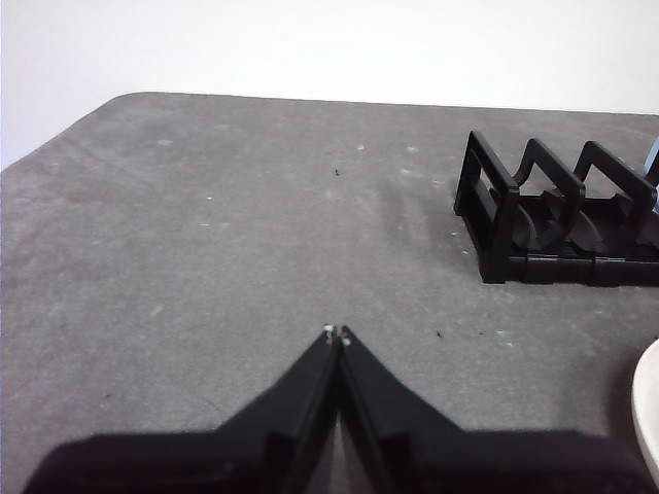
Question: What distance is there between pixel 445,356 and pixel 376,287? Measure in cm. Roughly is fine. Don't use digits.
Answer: Eight centimetres

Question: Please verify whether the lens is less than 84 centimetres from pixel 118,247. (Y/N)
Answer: Y

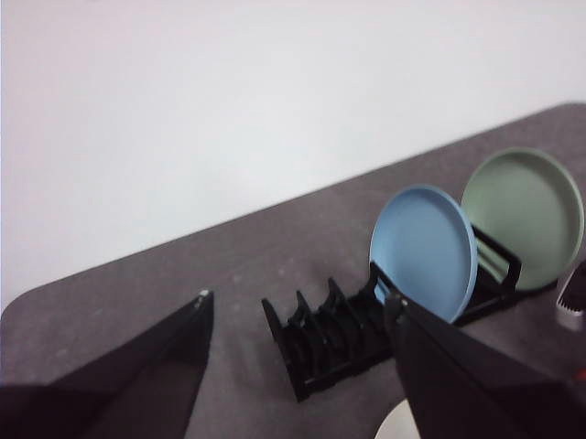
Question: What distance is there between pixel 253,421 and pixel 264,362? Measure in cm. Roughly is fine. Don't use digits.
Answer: Nine centimetres

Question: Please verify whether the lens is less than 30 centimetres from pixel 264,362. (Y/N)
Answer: N

